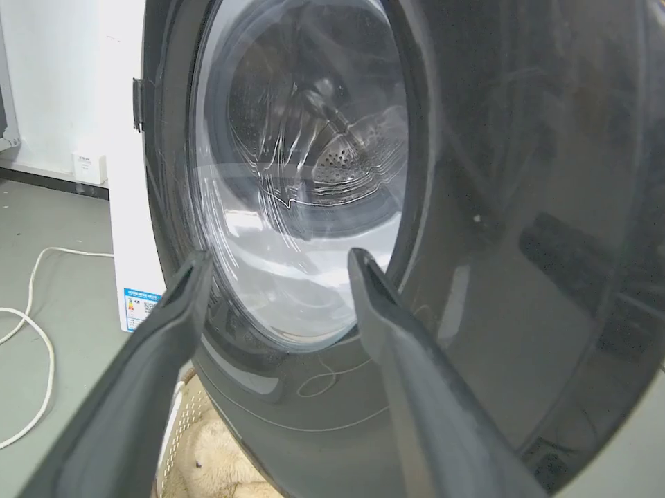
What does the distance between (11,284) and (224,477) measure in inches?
26.52

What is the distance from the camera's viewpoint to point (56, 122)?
3.008 feet

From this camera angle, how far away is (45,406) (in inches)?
19.00

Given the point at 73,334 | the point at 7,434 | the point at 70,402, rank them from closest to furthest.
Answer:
1. the point at 7,434
2. the point at 70,402
3. the point at 73,334

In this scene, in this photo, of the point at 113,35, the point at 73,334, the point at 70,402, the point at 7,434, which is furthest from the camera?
the point at 73,334

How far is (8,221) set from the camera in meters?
0.835

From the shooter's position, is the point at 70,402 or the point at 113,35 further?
the point at 70,402

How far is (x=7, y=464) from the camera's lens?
0.410m

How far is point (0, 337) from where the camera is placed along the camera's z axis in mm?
555

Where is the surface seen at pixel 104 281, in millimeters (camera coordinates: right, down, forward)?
(-541, 78, 744)

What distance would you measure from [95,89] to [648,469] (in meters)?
1.596

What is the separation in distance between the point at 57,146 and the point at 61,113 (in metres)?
0.114

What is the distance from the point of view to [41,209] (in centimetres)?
91.6

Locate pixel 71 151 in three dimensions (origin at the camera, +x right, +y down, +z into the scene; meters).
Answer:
(-0.836, -0.312, 0.969)

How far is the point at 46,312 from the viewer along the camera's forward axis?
0.628 metres

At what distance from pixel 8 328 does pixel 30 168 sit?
0.703 meters

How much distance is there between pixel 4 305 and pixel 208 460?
0.590 m

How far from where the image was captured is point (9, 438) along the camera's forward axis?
0.435 metres

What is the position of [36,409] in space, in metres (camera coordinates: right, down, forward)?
(-0.472, 0.260, 0.479)

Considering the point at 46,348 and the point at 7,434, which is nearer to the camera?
the point at 7,434

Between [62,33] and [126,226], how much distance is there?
29.37 inches

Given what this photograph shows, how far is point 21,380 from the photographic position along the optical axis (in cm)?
50.6

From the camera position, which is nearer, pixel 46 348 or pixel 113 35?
pixel 113 35
